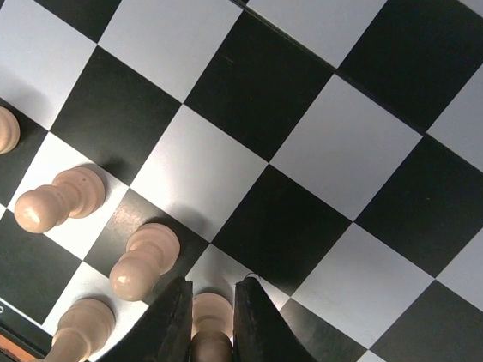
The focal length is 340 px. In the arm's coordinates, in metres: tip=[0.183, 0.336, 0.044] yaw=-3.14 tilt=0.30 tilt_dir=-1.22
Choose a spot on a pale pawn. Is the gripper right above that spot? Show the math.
Pale pawn: pixel (211, 349)
Going straight down, the gripper lands at: (221, 273)
Gap right in the picture: about 0.000 m
Gap up in the picture: about -0.008 m
Picture right, in the arm's axes = (cos(yaw), sin(yaw)) = (cos(-3.14), sin(-3.14)) = (-1.000, -0.002)
Picture up, in the arm's axes = (-sin(yaw), cos(yaw)) = (0.002, -1.000)
Move = gap right * picture right + gap up * picture up = 0.000 * (-1.000, -0.002) + (-0.008) * (0.002, -1.000) = (0.000, 0.008) m
Target = tip + move = (0.183, 0.336) + (0.000, 0.008) = (0.183, 0.344) m
Length of the move = sqrt(0.000^2 + 0.008^2) = 0.008 m
Lined up (within 0.02 m)? 0.008 < 0.02, so yes
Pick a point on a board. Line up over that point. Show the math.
Board: pixel (221, 169)
Going straight down, the gripper lands at: (221, 273)
Gap right in the picture: about 0.000 m
Gap up in the picture: about 0.034 m
Picture right, in the arm's axes = (cos(yaw), sin(yaw)) = (cos(-3.14), sin(-3.14)) = (-1.000, -0.002)
Picture up, in the arm's axes = (-sin(yaw), cos(yaw)) = (0.002, -1.000)
Move = gap right * picture right + gap up * picture up = 0.000 * (-1.000, -0.002) + 0.034 * (0.002, -1.000) = (0.000, -0.034) m
Target = tip + move = (0.183, 0.336) + (0.000, -0.034) = (0.183, 0.302) m
Length of the move = sqrt(0.000^2 + (-0.034)^2) = 0.034 m
Already lined up (within 0.02 m)? 0.034 >= 0.02, so no
